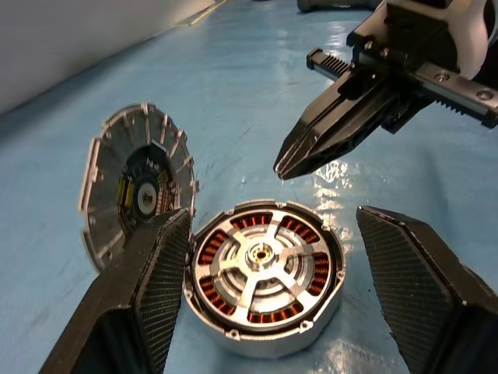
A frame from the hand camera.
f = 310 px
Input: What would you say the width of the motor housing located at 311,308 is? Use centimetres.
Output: 8.6 cm
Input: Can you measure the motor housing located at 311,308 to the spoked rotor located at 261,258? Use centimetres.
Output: 4.1 cm
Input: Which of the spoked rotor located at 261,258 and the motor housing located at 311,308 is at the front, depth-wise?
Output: the motor housing
